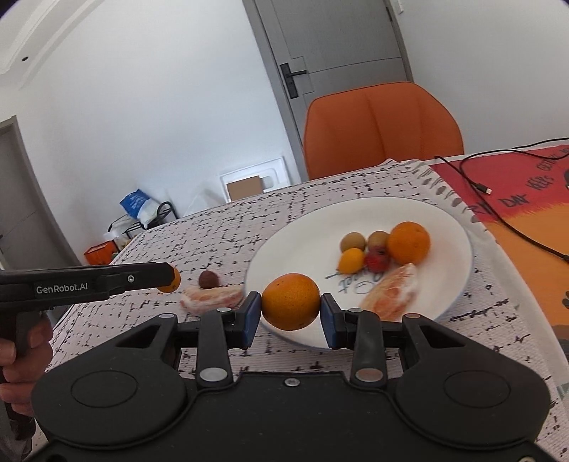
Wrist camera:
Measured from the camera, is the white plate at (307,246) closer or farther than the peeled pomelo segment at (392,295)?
Farther
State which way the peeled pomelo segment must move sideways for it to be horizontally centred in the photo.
Left
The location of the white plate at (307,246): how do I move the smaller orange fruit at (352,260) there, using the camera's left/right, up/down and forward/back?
Left by 4.0 centimeters, up by 1.2 centimeters and forward by 5.3 centimeters
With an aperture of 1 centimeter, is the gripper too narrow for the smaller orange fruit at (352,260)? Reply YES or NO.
YES
